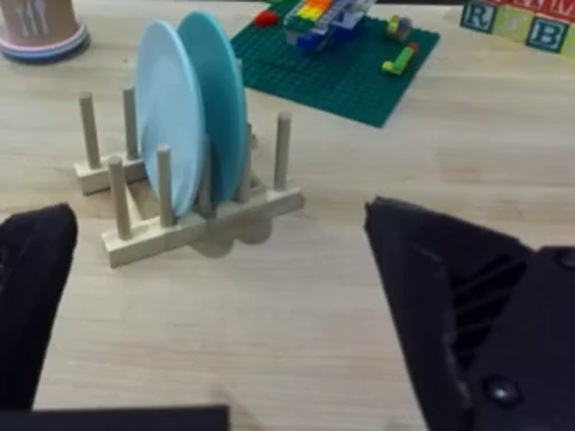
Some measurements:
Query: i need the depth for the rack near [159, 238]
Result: 37.0 centimeters
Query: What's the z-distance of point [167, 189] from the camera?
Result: 35.1 centimeters
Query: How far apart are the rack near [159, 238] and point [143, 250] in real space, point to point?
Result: 1.2 centimeters
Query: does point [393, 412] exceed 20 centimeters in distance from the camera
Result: yes
